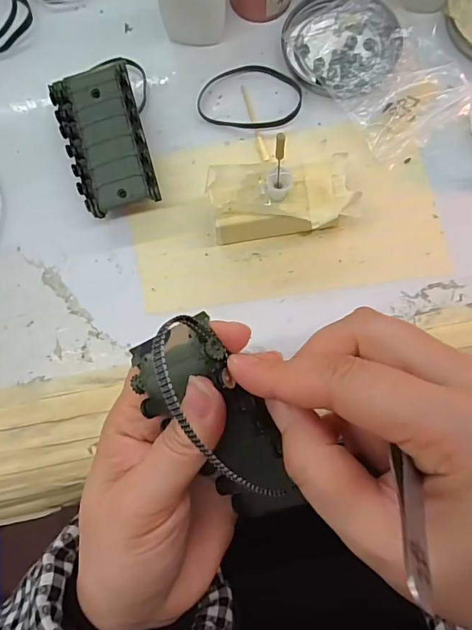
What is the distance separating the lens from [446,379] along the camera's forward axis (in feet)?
0.468

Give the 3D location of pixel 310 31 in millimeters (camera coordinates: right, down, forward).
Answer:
(51, -196, 308)

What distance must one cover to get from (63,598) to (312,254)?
0.218m

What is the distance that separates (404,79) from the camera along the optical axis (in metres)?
0.289

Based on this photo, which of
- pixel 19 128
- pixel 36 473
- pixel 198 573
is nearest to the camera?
pixel 198 573

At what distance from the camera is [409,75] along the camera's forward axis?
29.0 centimetres

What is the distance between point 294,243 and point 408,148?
0.097 m

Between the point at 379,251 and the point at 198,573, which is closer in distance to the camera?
the point at 198,573

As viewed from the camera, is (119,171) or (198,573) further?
(119,171)

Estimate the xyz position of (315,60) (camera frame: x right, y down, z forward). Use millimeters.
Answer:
(55, -174, 305)

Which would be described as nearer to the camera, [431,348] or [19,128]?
[431,348]

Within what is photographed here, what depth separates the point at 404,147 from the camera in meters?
0.291

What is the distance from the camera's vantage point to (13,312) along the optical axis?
28.9cm

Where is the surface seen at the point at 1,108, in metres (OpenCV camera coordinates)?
(-0.164, -0.144, 0.314)

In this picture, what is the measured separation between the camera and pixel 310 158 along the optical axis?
26.3cm

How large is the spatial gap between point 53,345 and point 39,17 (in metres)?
0.241

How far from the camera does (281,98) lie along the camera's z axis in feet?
0.998

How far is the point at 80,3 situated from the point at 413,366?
34.8cm

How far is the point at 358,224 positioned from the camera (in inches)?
11.37

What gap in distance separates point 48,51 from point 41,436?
26.7 centimetres

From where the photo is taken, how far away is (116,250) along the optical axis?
293mm

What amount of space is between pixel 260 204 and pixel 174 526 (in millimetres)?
170

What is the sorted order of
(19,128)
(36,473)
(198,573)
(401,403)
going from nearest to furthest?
(401,403) → (198,573) → (36,473) → (19,128)
